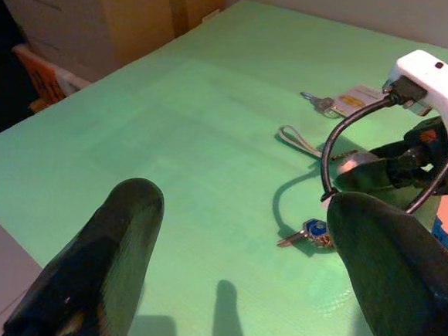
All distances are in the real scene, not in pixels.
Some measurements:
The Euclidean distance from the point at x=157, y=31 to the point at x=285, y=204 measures 16.7 in.
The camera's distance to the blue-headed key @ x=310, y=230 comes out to 10.4 in.
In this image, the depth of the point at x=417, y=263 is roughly 2.5 in.
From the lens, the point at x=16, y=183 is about 12.7 in away.
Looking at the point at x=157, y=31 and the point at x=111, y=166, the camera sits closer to the point at x=111, y=166.
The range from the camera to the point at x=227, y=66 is 18.5 in.
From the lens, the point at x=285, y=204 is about 11.5 in away.
